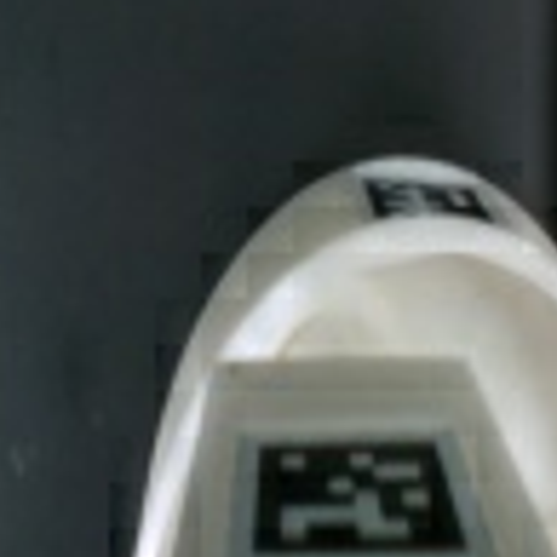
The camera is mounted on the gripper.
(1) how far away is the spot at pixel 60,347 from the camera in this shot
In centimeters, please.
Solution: 17.2
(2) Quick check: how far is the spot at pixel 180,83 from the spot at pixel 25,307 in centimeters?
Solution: 3.8
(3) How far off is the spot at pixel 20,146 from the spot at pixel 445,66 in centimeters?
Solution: 7.8
